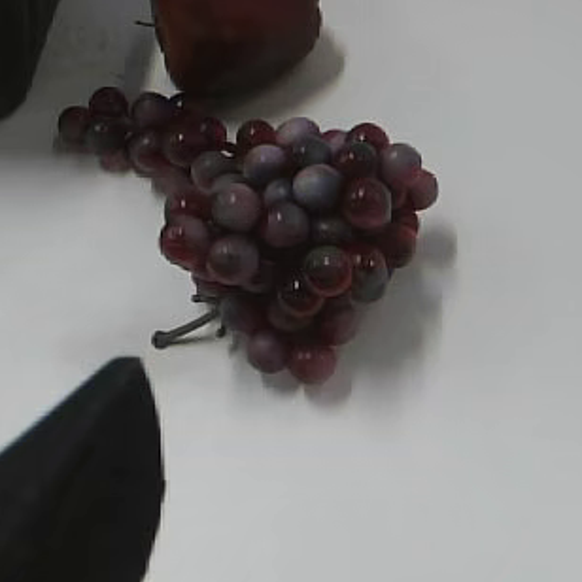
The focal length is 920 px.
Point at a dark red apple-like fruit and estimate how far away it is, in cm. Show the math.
Pixel: (233, 10)
Opposite edges: (150, 24), (319, 8)
Span in the image = sqrt((319 - 150)^2 + (24 - 8)^2) = 170 px
Actual span ≈ 8.2 cm
Depth = focal length * actual span / span in the image = 920 * 8.2 / 170 = 44.4 cm
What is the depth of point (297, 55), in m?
0.469
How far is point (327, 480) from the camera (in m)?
0.350
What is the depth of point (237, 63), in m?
0.446
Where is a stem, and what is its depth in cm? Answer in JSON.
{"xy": [188, 329], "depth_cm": 38.7}
